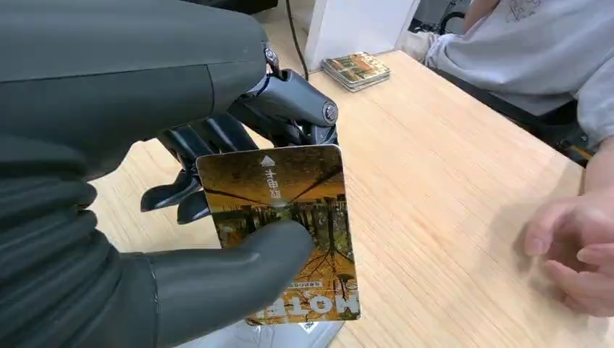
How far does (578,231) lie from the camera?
10.73 inches

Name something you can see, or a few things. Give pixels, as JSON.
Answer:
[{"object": "hotel key card", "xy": [289, 214]}]

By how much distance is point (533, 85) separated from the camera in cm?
55.7

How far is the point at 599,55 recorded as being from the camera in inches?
18.87

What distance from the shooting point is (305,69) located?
39.2 cm

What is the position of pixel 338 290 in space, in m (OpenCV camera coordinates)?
(0.012, 0.052, 0.140)

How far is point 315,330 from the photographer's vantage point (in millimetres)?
191

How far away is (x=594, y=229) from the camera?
0.261 m

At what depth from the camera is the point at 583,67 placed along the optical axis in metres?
0.497

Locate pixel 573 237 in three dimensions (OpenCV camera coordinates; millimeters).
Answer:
(238, 56, 278)

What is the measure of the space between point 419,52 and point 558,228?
597mm

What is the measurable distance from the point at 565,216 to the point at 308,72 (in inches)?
12.24

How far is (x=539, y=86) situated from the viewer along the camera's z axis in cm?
55.1
